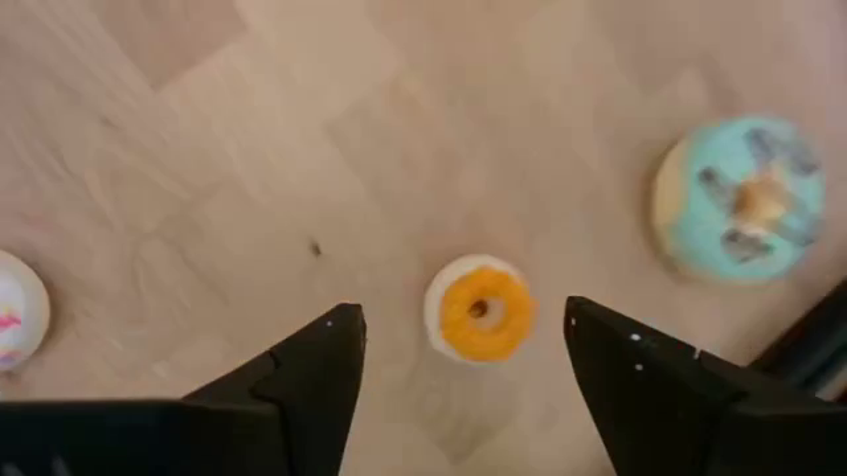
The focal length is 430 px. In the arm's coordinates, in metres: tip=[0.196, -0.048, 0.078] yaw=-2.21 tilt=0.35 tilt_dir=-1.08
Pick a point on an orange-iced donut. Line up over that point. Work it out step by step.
Orange-iced donut: pixel (482, 311)
Going straight down, the gripper lands at: (419, 272)
Error right in the picture: about 0.025 m
Error up in the picture: about -0.015 m
Picture right, in the arm's axes = (cos(yaw), sin(yaw)) = (cos(-2.21), sin(-2.21)) = (-0.597, -0.803)
Picture up, in the arm's axes = (-sin(yaw), cos(yaw)) = (0.803, -0.597)
Move = error right * picture right + error up * picture up = 0.025 * (-0.597, -0.803) + (-0.015) * (0.803, -0.597) = (-0.027, -0.011) m
Target = tip + move = (0.196, -0.048) + (-0.027, -0.011) = (0.169, -0.059) m
Distance to move = sqrt((-0.027)^2 + (-0.011)^2) = 0.029 m
Lined up before the move (within 0.02 m)? 0.029 >= 0.02, so no
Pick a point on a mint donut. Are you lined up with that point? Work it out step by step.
Mint donut: pixel (744, 198)
Going straight down, the gripper lands at: (419, 272)
Error right in the picture: about 0.137 m
Error up in the picture: about 0.033 m
Picture right, in the arm's axes = (cos(yaw), sin(yaw)) = (cos(-2.21), sin(-2.21)) = (-0.597, -0.803)
Picture up, in the arm's axes = (-sin(yaw), cos(yaw)) = (0.803, -0.597)
Move = error right * picture right + error up * picture up = 0.137 * (-0.597, -0.803) + 0.033 * (0.803, -0.597) = (-0.055, -0.130) m
Target = tip + move = (0.196, -0.048) + (-0.055, -0.130) = (0.141, -0.178) m
Distance to move = sqrt((-0.055)^2 + (-0.130)^2) = 0.141 m
Lined up (within 0.02 m)? 0.141 >= 0.02, so no
